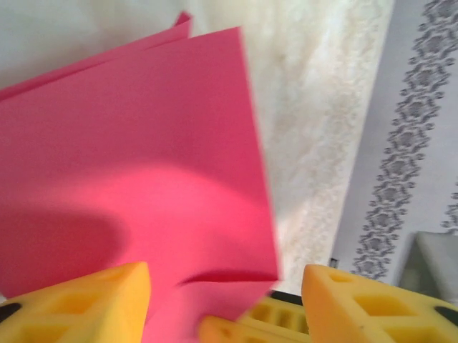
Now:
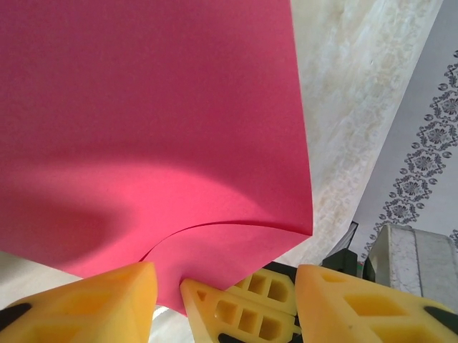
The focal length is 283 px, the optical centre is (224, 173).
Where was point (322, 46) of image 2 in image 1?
[268, 89]
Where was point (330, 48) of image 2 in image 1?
[277, 90]
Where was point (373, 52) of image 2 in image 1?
[325, 92]
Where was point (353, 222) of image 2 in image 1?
[332, 259]
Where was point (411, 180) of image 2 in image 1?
[384, 211]
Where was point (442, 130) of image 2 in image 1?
[405, 160]
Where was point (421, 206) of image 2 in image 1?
[398, 236]
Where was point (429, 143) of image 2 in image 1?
[395, 173]
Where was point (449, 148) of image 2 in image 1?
[414, 178]
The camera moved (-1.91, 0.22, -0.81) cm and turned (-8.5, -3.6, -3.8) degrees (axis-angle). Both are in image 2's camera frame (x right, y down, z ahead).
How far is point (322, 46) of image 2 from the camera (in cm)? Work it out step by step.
Same point in image 1: (268, 89)
Lens distortion: small
Corrected for the turn = (268, 89) rotated by (8.5, 3.6, 3.8) degrees = (297, 43)
Shift in x = 297 - 322 = -25 px
Pixels from centre = 297 - 224 = 73 px
Depth = (focal length * move right - pixels from centre * move ahead) / shift = (283 * (-1.91) - 73 * (-0.81)) / (-25) = (-540.53 - (-59.13)) / (-25) = -481.4 / (-25) = 19.3 cm
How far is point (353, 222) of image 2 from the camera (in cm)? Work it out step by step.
Same point in image 1: (332, 259)
Lens distortion: small
Corrected for the turn = (332, 259) rotated by (8.5, 3.6, 3.8) degrees = (344, 224)
Shift in x = 344 - 353 = -9 px, too small to triangulate
Depth: about 69.2 cm
